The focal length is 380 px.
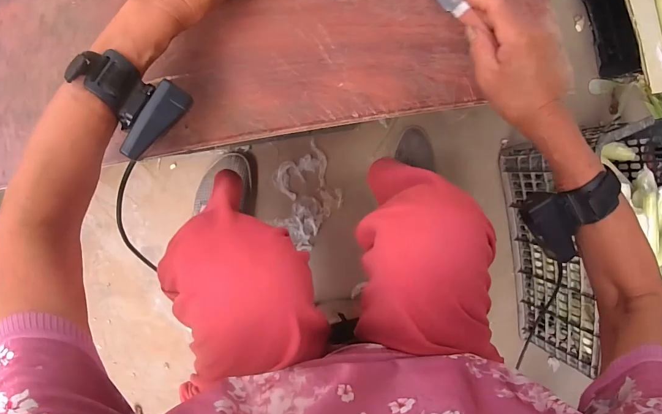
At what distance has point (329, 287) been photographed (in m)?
0.689

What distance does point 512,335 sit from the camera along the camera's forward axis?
0.810 metres

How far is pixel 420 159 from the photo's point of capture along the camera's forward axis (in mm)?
683

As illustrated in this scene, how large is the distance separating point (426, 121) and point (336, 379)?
0.569 meters

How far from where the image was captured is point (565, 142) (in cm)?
26.5

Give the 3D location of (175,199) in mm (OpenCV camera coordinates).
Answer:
(-275, -9, 627)

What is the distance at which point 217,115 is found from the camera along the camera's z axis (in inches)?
13.96

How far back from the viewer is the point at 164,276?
0.284 meters

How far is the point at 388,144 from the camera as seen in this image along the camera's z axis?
687mm

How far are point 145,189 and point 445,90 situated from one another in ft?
1.713

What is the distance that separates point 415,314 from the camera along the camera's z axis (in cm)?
28.6

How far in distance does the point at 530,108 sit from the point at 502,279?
63.2 cm

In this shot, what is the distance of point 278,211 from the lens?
2.176ft

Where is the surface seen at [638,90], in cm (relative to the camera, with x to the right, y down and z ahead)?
(101.6, -34.3, 88.2)

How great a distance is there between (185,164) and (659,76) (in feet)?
3.053

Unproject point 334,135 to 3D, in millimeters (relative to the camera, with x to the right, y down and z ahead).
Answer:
(7, -128, 670)

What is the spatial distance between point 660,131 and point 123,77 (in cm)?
95.8
